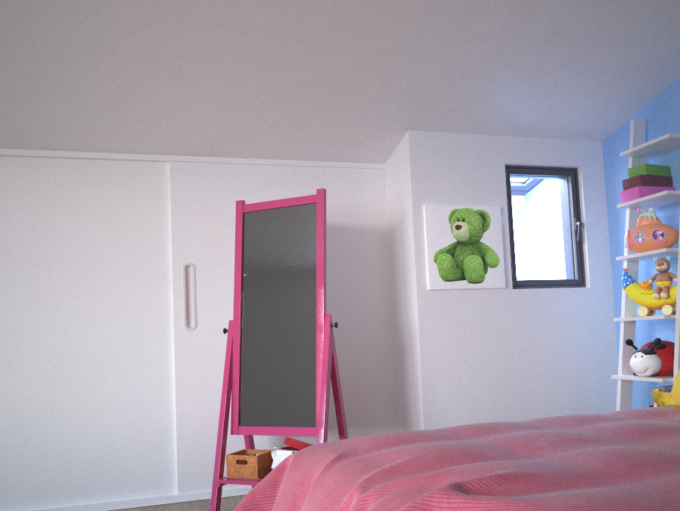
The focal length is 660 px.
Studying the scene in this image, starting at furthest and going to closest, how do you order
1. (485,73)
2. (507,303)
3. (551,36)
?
1. (507,303)
2. (485,73)
3. (551,36)

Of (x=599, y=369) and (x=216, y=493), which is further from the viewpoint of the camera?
(x=599, y=369)

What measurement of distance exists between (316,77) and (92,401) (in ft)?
6.19

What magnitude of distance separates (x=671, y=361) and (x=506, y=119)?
4.76 ft

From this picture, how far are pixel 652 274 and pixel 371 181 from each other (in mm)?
1587

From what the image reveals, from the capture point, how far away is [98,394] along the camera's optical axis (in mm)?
3243

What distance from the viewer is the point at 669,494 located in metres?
1.21

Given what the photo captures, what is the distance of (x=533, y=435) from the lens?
6.18 ft

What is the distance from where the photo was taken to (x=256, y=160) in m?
3.59

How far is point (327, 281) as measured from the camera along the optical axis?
3632 mm

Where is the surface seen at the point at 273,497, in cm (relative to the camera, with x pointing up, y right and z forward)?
(-77, -21, 207)

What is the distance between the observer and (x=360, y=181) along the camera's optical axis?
377 cm

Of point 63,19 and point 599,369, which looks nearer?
point 63,19

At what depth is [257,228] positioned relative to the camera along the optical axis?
325cm

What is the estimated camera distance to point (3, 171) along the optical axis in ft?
10.7

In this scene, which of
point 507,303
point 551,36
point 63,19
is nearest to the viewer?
point 63,19

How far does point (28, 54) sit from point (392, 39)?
1.44 m

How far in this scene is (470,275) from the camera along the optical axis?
11.3 ft

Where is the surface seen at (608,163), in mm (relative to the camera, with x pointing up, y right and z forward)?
(521, 1534, 3772)

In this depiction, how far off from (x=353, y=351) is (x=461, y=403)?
651mm

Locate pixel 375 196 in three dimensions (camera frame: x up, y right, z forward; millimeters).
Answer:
(332, 200, 3777)

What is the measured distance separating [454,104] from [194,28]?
133 cm
